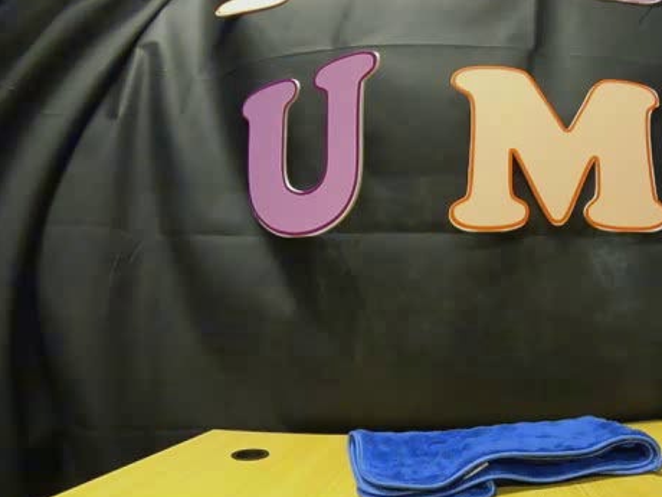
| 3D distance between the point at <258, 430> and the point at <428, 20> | 854mm |
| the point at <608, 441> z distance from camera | 374mm |
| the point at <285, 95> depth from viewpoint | 796mm |
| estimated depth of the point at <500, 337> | 625mm |
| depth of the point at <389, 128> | 727mm |
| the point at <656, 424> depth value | 514mm |
